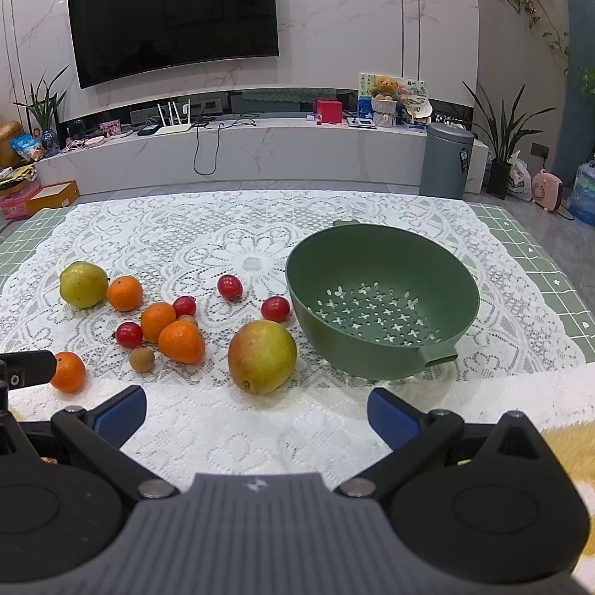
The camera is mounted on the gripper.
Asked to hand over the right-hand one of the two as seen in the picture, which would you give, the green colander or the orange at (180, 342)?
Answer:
the green colander
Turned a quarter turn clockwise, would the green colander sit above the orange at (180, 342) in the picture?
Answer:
no
